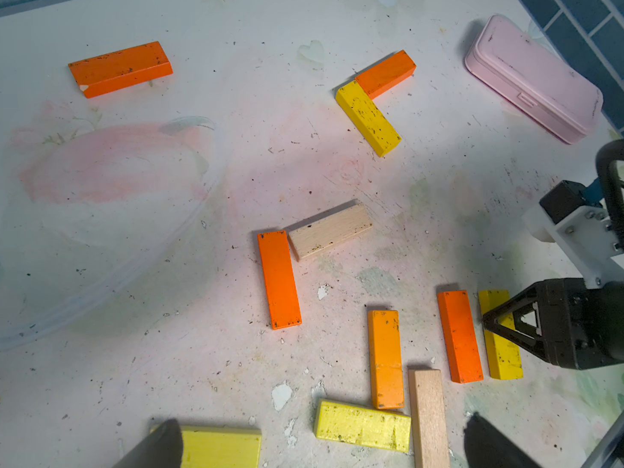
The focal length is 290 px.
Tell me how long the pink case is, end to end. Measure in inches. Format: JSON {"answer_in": 7.7}
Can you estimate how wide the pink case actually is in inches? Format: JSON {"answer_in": 3.4}
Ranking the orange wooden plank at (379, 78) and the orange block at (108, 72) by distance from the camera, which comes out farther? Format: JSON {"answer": "orange wooden plank"}
